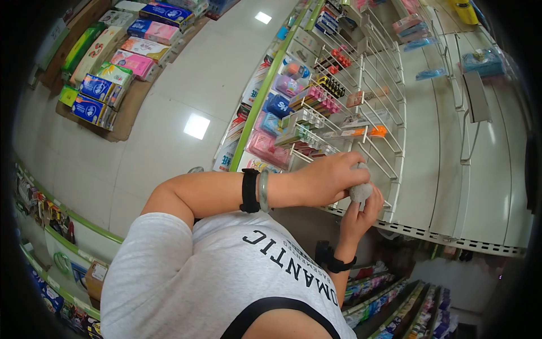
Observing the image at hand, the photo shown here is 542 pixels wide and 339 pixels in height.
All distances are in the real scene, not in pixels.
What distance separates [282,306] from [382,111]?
0.631m

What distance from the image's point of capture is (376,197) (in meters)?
0.311

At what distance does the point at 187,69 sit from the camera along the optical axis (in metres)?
1.102

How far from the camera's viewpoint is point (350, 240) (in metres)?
0.317

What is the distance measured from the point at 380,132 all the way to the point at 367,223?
0.268 m

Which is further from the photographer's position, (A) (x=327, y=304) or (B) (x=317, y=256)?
(B) (x=317, y=256)

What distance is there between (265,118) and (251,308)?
0.857 metres

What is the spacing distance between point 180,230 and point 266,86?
948 millimetres

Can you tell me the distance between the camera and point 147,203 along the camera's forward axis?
0.713 feet

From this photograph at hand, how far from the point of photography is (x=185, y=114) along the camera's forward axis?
3.702 ft

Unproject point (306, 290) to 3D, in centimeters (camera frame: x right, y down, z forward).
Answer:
(4.8, 17.9, 21.0)

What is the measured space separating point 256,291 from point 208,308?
6.1 cm

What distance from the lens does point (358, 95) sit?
61.3cm

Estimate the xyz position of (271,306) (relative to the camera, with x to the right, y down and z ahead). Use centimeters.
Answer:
(-0.4, 15.1, 14.9)

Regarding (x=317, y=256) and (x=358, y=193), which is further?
(x=317, y=256)

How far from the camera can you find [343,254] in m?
0.324

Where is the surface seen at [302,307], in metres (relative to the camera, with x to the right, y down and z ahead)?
(0.036, 0.177, 0.169)

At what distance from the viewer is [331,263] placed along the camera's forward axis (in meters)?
0.354

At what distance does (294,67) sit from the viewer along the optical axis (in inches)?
36.61

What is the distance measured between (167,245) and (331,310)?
249mm
